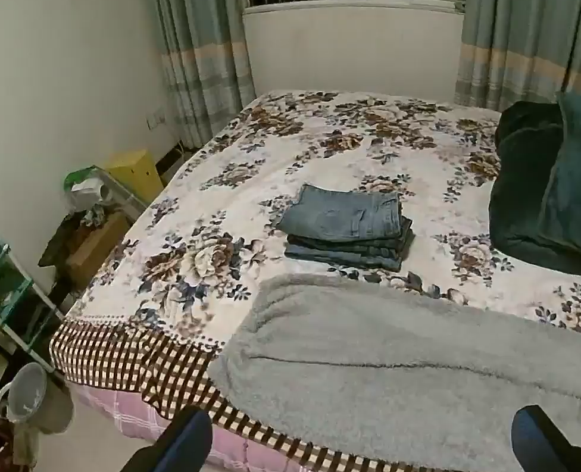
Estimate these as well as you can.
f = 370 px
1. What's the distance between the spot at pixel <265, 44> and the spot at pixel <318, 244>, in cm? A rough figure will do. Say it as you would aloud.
One hundred sixty-six centimetres
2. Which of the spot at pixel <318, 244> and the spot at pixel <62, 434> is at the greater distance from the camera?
The spot at pixel <62, 434>
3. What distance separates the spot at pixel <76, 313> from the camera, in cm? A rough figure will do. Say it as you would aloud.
One hundred three centimetres
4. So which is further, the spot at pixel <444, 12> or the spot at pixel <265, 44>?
The spot at pixel <265, 44>
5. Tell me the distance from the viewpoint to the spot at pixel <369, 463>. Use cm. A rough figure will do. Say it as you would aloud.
Fifty-eight centimetres
